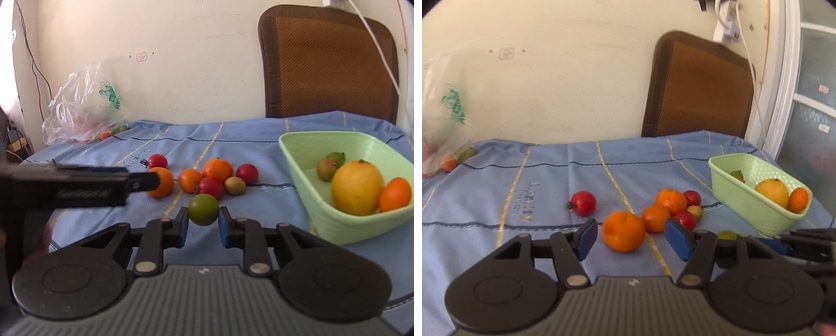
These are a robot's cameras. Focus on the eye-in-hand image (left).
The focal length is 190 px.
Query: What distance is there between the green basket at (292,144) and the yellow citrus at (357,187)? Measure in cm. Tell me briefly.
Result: About 11.8cm apart.
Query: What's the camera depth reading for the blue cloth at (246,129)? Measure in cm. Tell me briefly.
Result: 41.2cm, roughly.
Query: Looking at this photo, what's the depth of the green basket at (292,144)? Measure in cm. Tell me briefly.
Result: 23.9cm from the camera.
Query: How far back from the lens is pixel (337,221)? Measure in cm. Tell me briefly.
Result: 10.8cm from the camera.
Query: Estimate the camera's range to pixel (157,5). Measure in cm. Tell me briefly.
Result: Roughly 36.6cm from the viewpoint.
